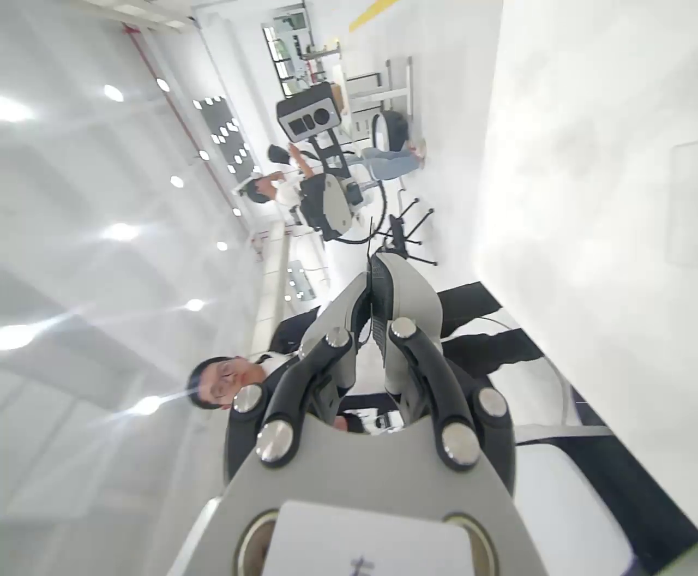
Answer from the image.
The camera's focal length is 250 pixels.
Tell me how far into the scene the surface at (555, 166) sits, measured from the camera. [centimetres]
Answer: around 31.8 cm
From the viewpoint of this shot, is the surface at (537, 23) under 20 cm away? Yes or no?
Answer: no
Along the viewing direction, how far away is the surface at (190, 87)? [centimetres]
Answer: around 568.9 cm
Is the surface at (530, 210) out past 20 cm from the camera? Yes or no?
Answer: yes
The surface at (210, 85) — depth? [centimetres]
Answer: around 575.4 cm
